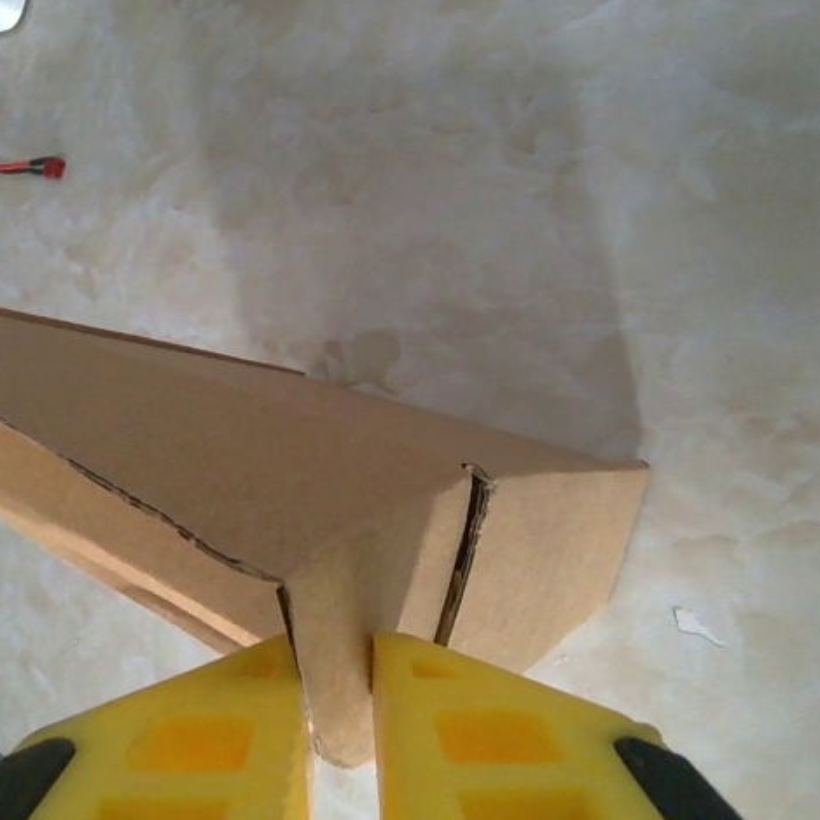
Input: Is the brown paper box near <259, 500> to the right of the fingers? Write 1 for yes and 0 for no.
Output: 0
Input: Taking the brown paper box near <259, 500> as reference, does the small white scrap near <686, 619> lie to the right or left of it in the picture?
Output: Right.
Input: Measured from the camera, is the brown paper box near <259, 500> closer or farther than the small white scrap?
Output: Closer.
